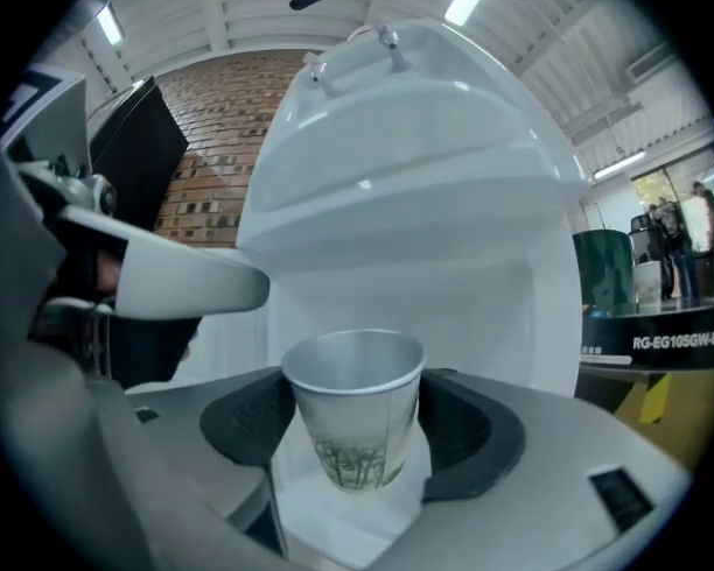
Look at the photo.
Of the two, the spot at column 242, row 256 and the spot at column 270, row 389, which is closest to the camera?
The spot at column 270, row 389
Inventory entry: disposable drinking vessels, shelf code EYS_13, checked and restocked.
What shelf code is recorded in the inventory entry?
EYS_13
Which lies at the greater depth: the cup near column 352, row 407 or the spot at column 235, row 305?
The spot at column 235, row 305
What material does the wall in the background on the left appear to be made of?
The wall appears to be made of brick.
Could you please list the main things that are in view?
In view are two pale cups, a gripper, a large glossy white object, a brick wall, a dark box with white lettering, a dark green object and ceiling lights.
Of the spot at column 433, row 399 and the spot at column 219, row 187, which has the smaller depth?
The spot at column 433, row 399
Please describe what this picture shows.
A gripper with dark pads is positioned around a pale cup with a printed tree design, in front of a large glossy white object in an indoor space.
